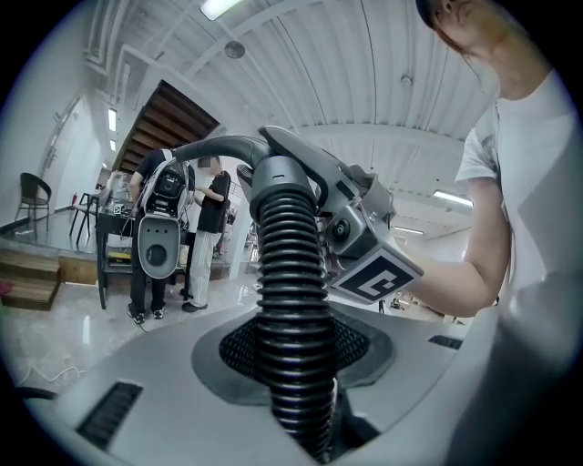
- Estimate the distance from the camera to the spot at pixel [398, 176]. Roughly is fine.
- Approximately 2.3 m.
- Are the camera and the spot at pixel [336, 146] separated by more than 1.1 m?
- Yes.
- What distance separates the spot at pixel [249, 300] from the spot at pixel [398, 176]? Roughly is fine.
- Approximately 3.7 m.
- From where the camera is, is the spot at pixel [220, 122] the more distant one compared to the spot at pixel [347, 147]?
- No.
- Give me the depth of the spot at pixel [240, 295]. Roughly is fine.
- Approximately 2.0 m.
- What's the range from the camera to the spot at pixel [408, 161]? Roughly is fine.
- Approximately 1.8 m.
- distance from camera to the spot at pixel [249, 300]? Roughly is fine.
- Approximately 1.9 m.
